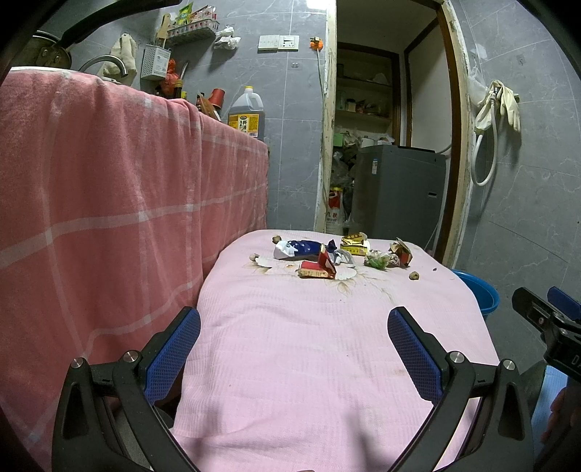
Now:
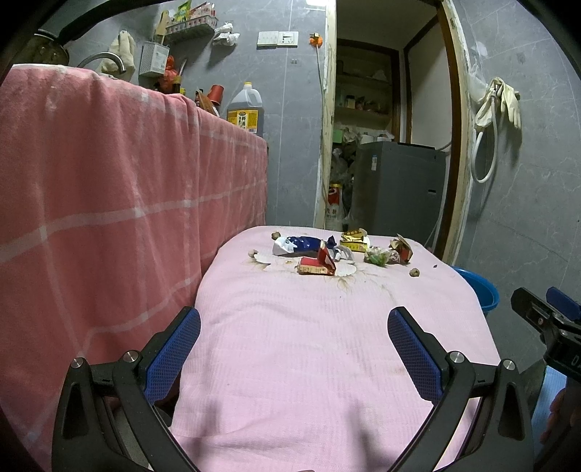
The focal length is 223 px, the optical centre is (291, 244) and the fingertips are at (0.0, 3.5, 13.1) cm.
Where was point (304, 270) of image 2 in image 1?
[305, 274]
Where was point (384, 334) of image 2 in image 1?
[384, 336]
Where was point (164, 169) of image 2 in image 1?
[167, 173]
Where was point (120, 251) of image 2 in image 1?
[124, 254]
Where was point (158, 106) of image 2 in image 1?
[161, 112]
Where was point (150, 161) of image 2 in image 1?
[153, 165]
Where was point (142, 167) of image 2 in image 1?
[146, 171]
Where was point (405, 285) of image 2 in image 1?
[404, 288]
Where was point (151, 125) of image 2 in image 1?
[155, 130]
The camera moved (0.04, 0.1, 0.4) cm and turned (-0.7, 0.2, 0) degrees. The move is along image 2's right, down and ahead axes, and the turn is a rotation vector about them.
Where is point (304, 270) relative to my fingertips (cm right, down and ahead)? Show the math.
Match in image 1: (305, 274)
Lens distortion: small
Corrected for the turn = (305, 274) rotated by (0.7, -0.2, 0) degrees = (304, 271)
Shift in y = 271 − 270 = 1 px, too small to triangulate
Depth ≈ 31.4 cm
Right of the camera = (x − centre x) × depth / focal length = (304 − 291) × 31.4 / 223 = 1.8 cm
Down from the camera = (y − centre y) × depth / focal length = (270 − 244) × 31.4 / 223 = 3.7 cm
Offset = (right, down, depth) − fingertips = (1.8, 3.7, 31.4) − (0.0, 3.5, 13.1) = (1.8, 0.2, 18.3) cm
Between the fingers? no
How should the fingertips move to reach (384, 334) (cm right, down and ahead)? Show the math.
Match in image 1: (384, 336)
Lens distortion: too large to triangulate
Depth ≈ 21.2 cm
Right of the camera ≈ 10.0 cm
Down from the camera ≈ 9.8 cm
Offset = (right, down, depth) − fingertips = (10.0, 9.8, 21.2) − (0.0, 3.5, 13.1) = (10.0, 6.3, 8.1) cm
Between the fingers? no
